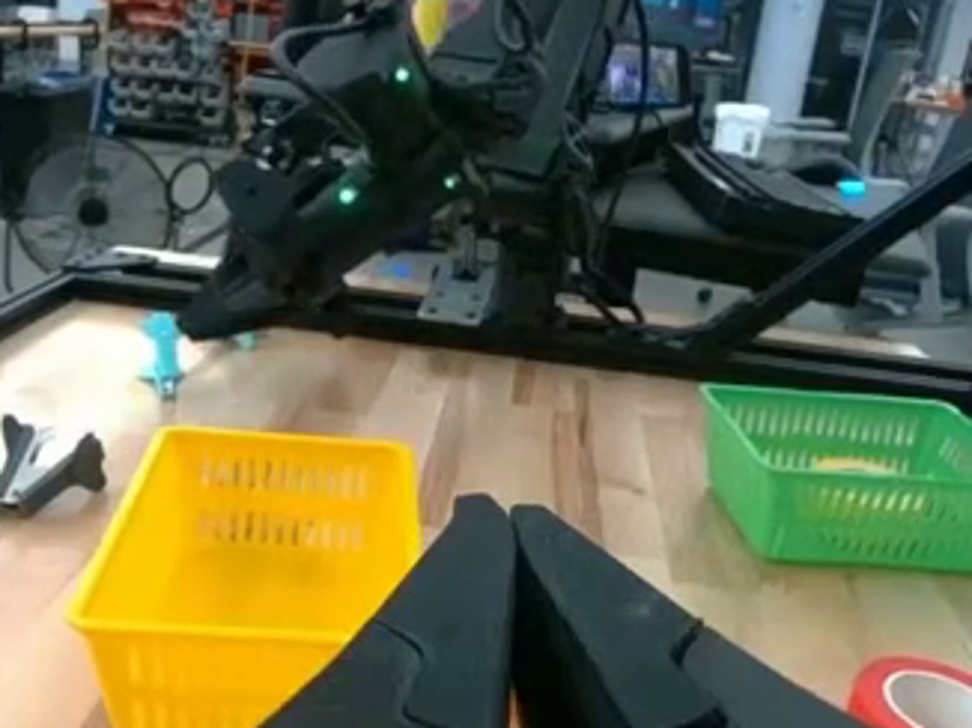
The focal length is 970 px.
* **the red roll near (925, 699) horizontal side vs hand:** right
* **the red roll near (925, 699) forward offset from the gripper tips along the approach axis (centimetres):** 21.1
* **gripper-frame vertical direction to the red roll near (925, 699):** down
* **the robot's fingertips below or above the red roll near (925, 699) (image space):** above
